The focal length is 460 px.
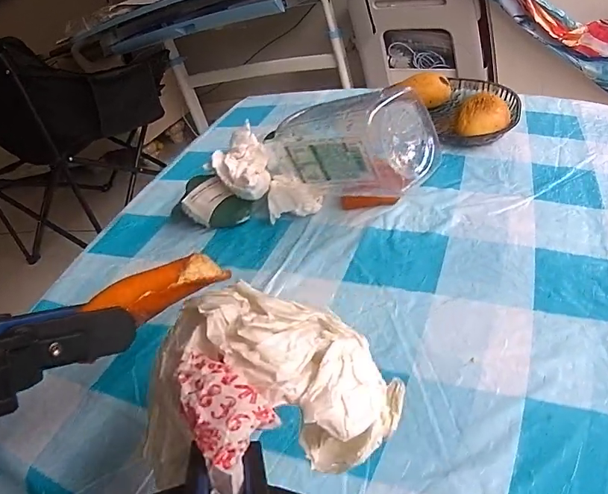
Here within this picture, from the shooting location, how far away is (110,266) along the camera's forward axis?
32.9cm

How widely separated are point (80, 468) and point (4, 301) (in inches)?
50.70

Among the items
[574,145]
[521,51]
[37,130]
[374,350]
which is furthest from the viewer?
[521,51]

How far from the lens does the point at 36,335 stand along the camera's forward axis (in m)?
0.133

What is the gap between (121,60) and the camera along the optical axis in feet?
4.928

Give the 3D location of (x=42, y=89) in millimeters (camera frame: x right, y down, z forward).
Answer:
(-562, -389, 880)

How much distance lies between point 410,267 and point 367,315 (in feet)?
0.146

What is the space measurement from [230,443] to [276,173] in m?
0.247

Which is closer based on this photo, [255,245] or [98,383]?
[98,383]

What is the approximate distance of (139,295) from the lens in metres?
0.177

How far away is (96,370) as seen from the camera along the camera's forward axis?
0.239 metres

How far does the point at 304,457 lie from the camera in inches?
6.88

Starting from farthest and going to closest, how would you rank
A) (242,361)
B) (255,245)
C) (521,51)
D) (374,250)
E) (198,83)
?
1. (198,83)
2. (521,51)
3. (255,245)
4. (374,250)
5. (242,361)

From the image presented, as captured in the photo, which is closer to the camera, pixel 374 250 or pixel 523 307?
pixel 523 307

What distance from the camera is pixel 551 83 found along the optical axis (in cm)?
108.3

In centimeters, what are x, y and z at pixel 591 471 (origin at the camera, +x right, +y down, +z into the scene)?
(11.9, 7.9, 14.0)

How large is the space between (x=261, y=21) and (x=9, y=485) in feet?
5.241

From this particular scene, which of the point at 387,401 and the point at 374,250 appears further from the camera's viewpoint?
the point at 374,250

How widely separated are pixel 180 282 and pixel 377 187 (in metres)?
0.135

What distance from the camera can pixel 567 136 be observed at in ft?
1.183

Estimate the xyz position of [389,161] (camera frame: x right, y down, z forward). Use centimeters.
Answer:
(4.8, -4.9, 25.4)

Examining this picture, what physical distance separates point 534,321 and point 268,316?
152mm

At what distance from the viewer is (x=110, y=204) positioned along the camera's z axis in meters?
1.461
